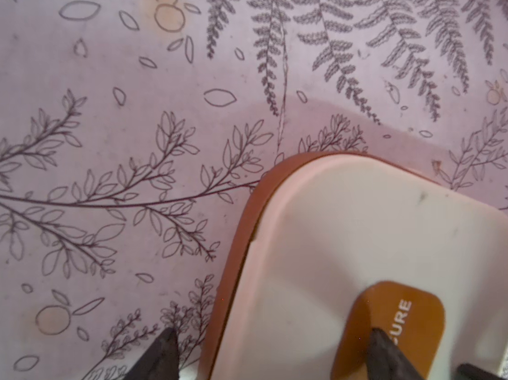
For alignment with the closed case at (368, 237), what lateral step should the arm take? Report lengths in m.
right 0.027 meters
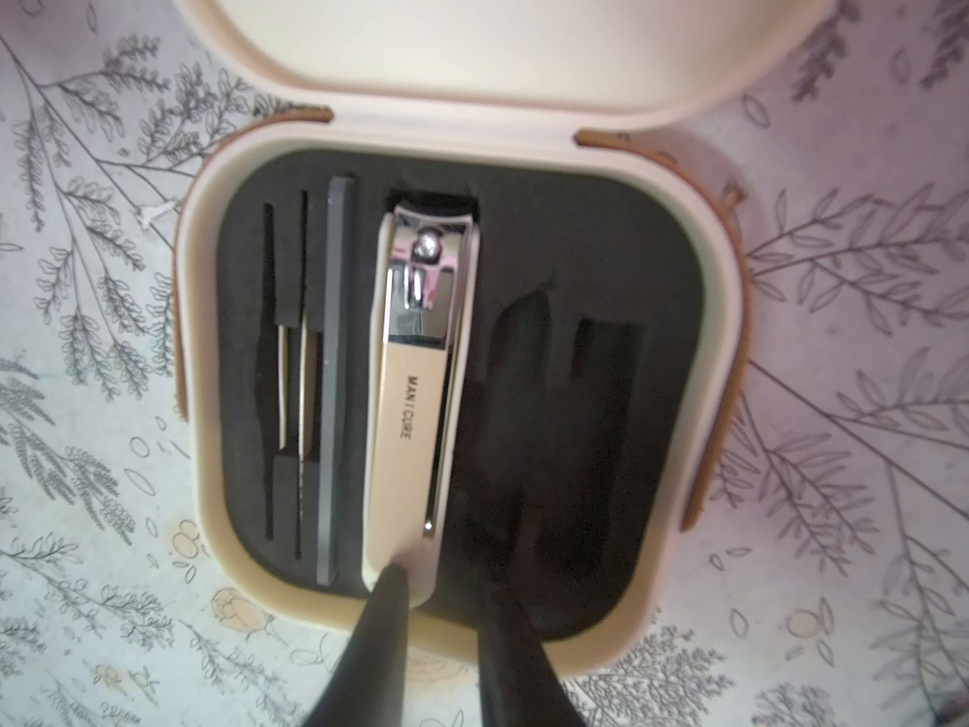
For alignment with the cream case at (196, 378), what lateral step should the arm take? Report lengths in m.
left 0.058 meters
